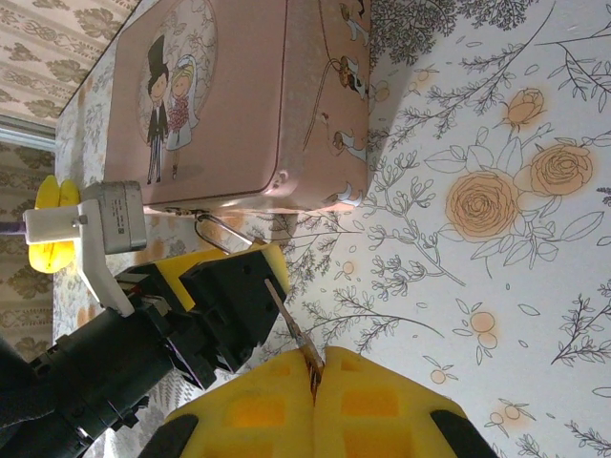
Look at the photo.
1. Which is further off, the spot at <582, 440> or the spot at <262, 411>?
the spot at <582, 440>
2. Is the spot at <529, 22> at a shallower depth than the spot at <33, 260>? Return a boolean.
true
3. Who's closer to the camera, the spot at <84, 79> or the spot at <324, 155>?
the spot at <324, 155>
